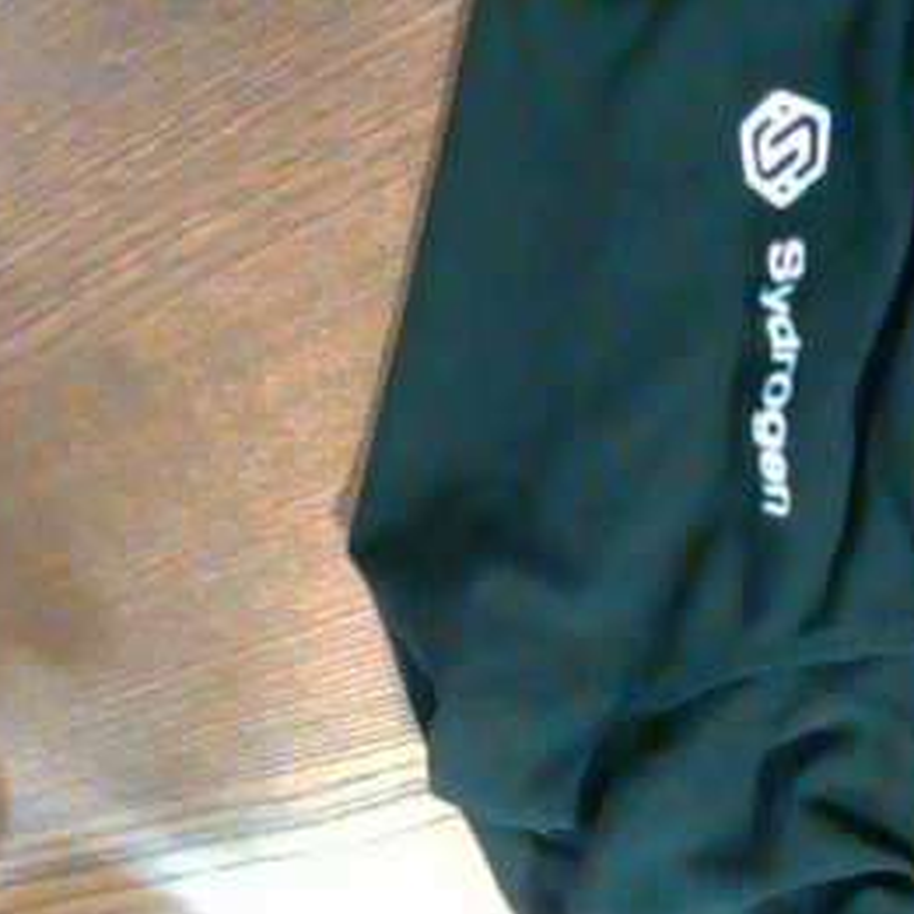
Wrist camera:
### How far is the black garment seen at (x=912, y=418) away from the small white logo seen at (x=786, y=127)? Answer in a sentence.
The straight-line distance between the black garment seen at (x=912, y=418) and the small white logo seen at (x=786, y=127) is 6.9 cm.

### How wide do my fingers need to spread to hold the small white logo seen at (x=786, y=127)? Answer in a sentence.
The breadth of the small white logo seen at (x=786, y=127) is about 2.2 cm.

### At what distance from the camera does the small white logo seen at (x=786, y=127) appear? Answer in a sentence.
In this image, the depth of the small white logo seen at (x=786, y=127) is roughly 24.7 cm.

